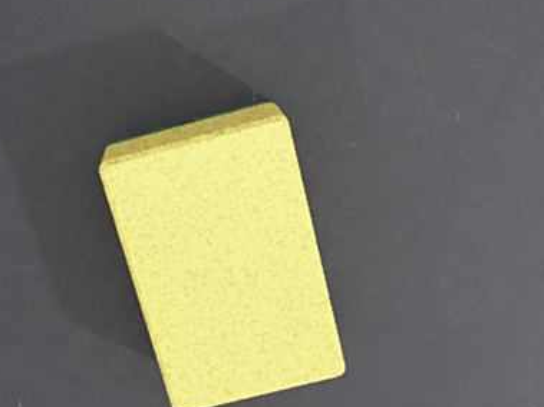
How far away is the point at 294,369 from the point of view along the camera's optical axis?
32.4 centimetres

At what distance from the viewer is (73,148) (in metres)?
0.324

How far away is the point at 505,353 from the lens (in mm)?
376

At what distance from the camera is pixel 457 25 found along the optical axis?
1.081ft

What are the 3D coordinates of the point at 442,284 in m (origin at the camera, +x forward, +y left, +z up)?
(0.363, -0.074, -0.036)

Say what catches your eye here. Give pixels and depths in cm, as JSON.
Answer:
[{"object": "sponge", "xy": [223, 255], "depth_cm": 30.7}]

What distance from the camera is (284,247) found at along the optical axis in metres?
0.309

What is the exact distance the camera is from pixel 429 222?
353 millimetres

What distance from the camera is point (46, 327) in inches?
13.62

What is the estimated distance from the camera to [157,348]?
31.6 centimetres

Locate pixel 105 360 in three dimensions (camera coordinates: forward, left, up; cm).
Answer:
(35.4, 7.6, -7.2)
